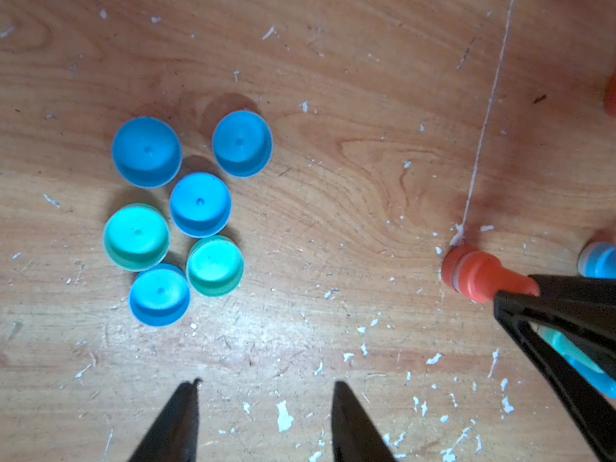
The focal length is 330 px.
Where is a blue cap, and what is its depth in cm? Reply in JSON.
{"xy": [147, 149], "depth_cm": 13.6}
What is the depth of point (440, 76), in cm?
16.8
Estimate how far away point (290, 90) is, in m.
0.150
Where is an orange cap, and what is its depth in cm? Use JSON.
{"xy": [475, 273], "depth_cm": 18.4}
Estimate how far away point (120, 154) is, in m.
0.133
